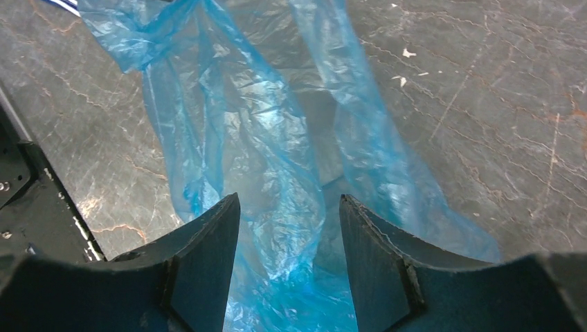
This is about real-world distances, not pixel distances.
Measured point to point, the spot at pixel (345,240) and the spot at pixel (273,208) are 0.14 metres apart.
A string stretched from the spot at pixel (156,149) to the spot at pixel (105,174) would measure 0.07 metres.
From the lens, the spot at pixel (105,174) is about 0.32 metres away.
